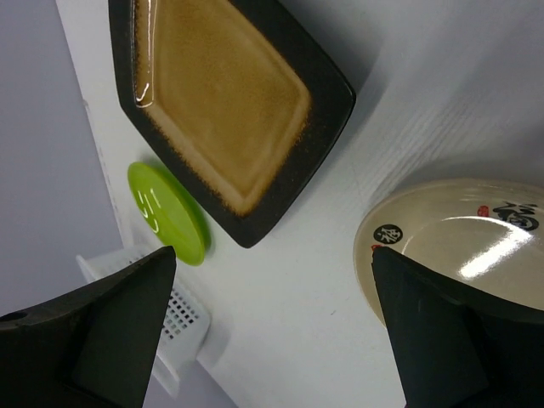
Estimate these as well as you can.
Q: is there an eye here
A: no
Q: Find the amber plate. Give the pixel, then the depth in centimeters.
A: (x=221, y=102), 24.2 cm
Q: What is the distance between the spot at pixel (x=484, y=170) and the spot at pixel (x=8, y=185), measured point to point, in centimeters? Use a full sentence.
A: The distance from the spot at pixel (x=484, y=170) to the spot at pixel (x=8, y=185) is 55.9 cm.
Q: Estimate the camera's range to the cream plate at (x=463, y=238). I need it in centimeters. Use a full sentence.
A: In camera coordinates, the cream plate at (x=463, y=238) has a depth of 17.3 cm.
